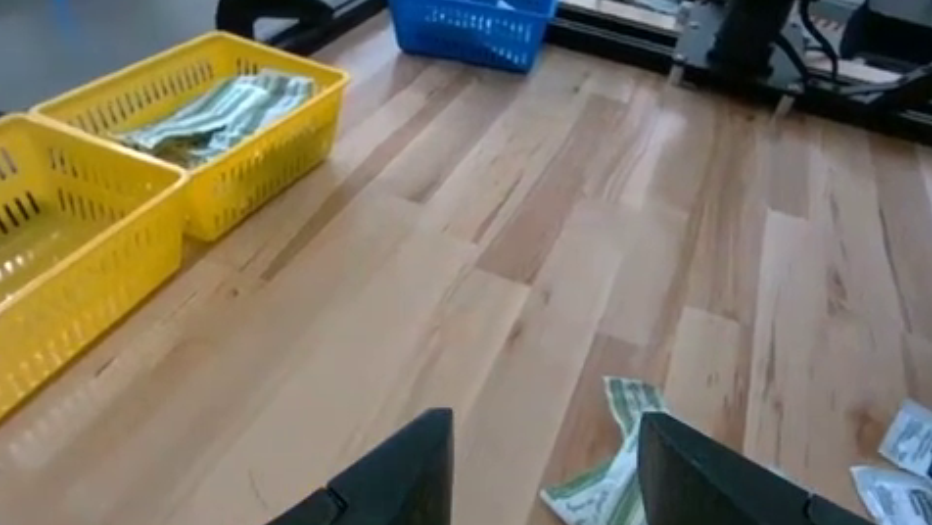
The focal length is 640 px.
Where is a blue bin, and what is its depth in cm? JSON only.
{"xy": [476, 22], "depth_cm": 56.7}
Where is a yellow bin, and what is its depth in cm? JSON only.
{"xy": [24, 224], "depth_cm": 35.0}
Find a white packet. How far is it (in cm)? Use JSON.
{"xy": [925, 449], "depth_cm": 32.7}
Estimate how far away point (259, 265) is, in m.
0.366
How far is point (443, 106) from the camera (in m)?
0.537
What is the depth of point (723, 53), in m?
0.618
